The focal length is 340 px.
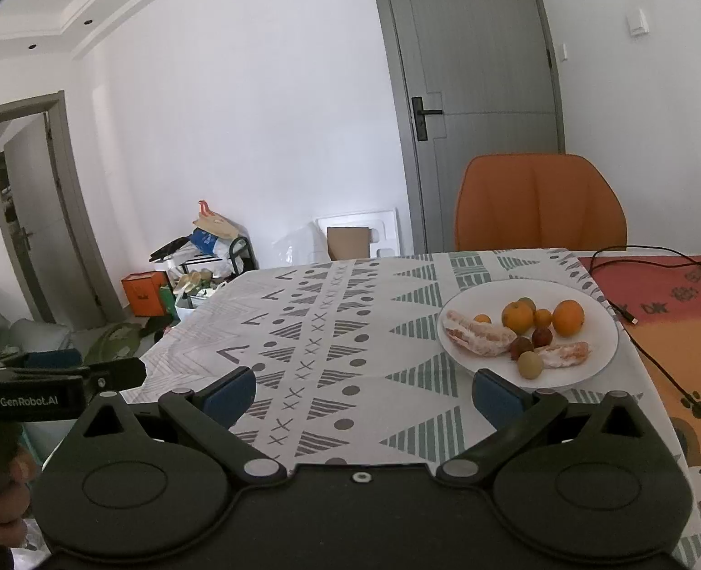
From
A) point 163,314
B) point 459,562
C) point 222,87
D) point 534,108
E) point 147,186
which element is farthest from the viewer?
point 163,314

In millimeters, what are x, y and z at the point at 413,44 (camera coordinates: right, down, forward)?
(300, -1200, 1360)

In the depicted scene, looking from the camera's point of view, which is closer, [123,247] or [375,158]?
[375,158]

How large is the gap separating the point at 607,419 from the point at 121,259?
2.98 m

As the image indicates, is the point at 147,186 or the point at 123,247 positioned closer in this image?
the point at 147,186

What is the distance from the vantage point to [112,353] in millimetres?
1926

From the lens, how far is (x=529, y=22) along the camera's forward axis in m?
1.15

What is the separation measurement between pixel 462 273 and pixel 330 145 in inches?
55.49

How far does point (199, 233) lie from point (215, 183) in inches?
12.92

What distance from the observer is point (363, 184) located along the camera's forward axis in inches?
69.23

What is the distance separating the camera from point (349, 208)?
72.18 inches

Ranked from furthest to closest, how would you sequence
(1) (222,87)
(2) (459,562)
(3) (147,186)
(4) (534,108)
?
1. (3) (147,186)
2. (1) (222,87)
3. (4) (534,108)
4. (2) (459,562)

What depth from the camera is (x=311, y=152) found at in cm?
173.5

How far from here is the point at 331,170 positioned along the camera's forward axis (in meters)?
1.76

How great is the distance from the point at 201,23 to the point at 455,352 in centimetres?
226.7

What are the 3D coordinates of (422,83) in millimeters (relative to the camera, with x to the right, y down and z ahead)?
(350, -1001, 1449)

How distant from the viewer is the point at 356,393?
333mm

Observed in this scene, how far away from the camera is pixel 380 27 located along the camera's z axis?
4.451ft

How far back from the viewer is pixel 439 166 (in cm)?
161.9

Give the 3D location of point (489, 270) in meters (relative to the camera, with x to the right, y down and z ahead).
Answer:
(0.221, -0.023, 0.511)

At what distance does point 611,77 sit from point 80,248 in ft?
11.39

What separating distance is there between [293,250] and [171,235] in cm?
104.7

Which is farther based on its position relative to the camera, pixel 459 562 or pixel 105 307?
pixel 105 307
